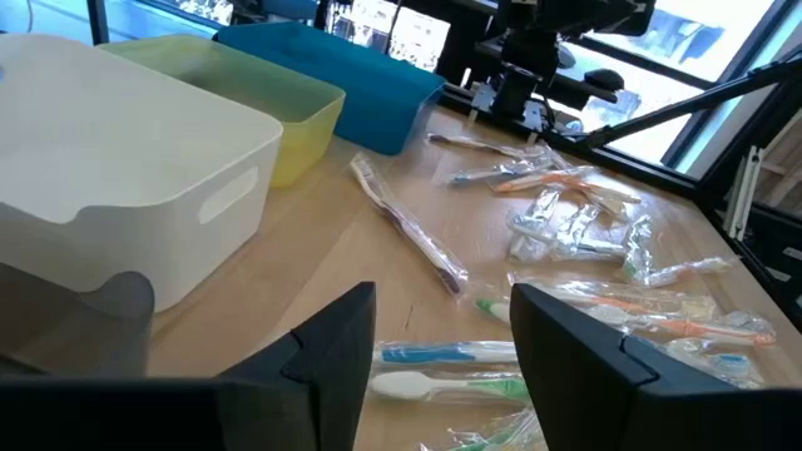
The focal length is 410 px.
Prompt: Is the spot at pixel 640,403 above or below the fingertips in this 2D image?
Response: Below

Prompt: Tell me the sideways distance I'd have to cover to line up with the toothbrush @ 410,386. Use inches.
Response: 0.3 inches to the left

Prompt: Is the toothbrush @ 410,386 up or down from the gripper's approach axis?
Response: Down

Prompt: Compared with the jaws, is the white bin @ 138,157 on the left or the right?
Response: Left

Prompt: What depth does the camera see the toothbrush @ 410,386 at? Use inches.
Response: 8.7 inches

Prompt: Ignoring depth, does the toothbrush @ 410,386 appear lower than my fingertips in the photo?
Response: Yes

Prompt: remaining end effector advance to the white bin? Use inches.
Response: 9.0 inches

